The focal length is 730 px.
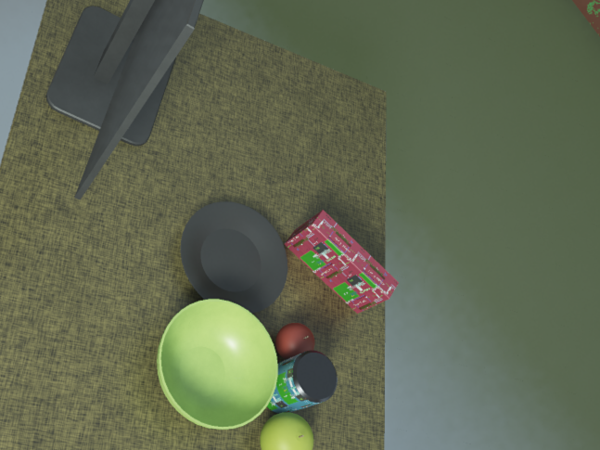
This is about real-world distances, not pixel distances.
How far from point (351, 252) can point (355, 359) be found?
183 mm

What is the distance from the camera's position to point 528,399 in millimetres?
2438

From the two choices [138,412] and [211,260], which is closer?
[138,412]

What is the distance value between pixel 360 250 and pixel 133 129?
41.1 cm

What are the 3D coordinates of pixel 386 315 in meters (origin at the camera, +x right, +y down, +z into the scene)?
(0.265, 0.280, 2.262)

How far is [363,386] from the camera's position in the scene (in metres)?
1.20

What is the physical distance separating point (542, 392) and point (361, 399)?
1508 millimetres

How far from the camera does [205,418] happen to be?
100.8 centimetres

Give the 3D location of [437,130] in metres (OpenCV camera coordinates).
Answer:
(0.504, -0.348, 2.708)

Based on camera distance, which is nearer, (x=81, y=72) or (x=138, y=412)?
(x=138, y=412)

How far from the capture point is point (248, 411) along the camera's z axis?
3.371 feet

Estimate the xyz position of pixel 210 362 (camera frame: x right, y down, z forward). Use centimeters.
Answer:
(-13.3, 20.2, 106.8)

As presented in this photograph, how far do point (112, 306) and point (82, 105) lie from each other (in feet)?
1.05

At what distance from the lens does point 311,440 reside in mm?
1036

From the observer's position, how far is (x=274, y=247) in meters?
1.19

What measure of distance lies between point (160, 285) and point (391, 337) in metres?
1.29

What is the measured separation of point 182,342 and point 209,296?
0.271 ft

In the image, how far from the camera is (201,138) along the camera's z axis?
1.21 m

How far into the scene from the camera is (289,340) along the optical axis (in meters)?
1.10

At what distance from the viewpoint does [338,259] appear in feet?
3.85
